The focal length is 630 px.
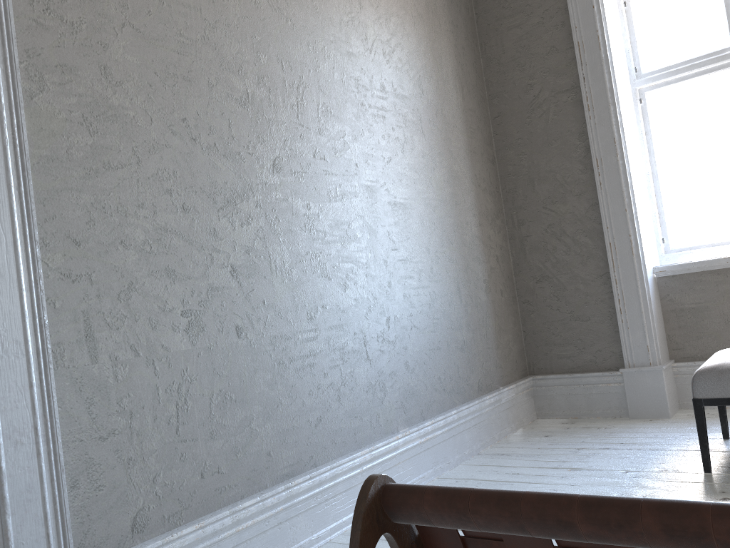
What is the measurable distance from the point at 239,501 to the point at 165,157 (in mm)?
1217

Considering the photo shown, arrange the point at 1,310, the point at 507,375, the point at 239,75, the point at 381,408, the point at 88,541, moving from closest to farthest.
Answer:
the point at 1,310 → the point at 88,541 → the point at 239,75 → the point at 381,408 → the point at 507,375

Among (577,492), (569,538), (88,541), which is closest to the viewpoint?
(569,538)

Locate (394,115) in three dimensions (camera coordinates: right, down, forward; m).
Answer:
(0.01, -0.85, 3.39)

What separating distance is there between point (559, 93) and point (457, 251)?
51.4 inches

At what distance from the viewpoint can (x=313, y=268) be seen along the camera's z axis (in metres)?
2.70

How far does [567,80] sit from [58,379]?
136 inches

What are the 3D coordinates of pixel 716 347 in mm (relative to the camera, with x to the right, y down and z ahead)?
(1966, 443, 3826)

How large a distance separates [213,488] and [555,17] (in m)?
3.51

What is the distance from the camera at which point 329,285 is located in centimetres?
277

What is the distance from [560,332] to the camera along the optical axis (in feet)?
13.7

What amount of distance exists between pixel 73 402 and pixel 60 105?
878 mm

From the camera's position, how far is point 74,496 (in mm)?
1760

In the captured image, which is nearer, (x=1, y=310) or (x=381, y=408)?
(x=1, y=310)

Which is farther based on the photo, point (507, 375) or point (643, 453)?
point (507, 375)

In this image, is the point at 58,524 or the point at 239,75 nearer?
the point at 58,524

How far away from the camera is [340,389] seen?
2725mm

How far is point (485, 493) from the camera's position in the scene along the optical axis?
59cm

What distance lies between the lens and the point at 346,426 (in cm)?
272

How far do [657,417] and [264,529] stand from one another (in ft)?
8.38

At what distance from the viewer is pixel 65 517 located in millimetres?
1704

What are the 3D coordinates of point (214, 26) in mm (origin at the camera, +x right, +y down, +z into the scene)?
(-684, -953, 2435)

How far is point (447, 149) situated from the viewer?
3.82m
